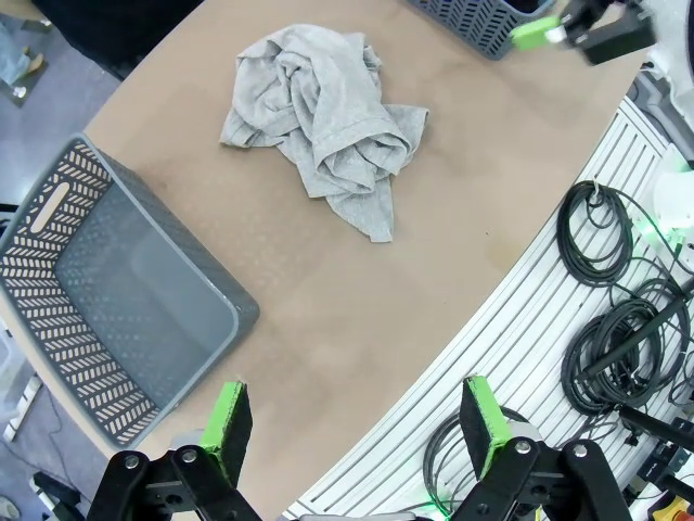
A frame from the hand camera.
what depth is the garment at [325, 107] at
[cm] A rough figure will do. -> 40
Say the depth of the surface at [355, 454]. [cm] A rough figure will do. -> 59
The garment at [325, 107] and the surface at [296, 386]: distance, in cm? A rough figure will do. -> 33
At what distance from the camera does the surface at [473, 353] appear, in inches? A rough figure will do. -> 24
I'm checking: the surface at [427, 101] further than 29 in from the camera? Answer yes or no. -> No
